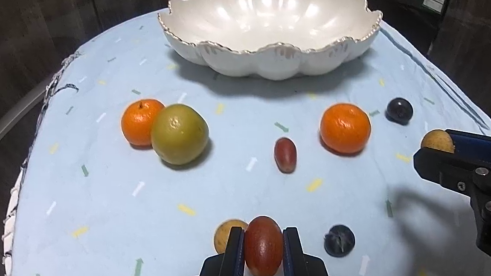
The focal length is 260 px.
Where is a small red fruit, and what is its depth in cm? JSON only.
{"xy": [286, 155], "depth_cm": 20.6}
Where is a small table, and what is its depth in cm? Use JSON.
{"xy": [66, 220], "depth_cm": 18.0}
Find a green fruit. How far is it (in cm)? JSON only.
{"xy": [180, 133], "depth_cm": 18.9}
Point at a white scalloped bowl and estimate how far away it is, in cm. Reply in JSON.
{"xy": [266, 28], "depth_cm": 35.4}
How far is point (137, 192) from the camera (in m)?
0.20
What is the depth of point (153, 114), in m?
0.21
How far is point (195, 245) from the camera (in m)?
0.17
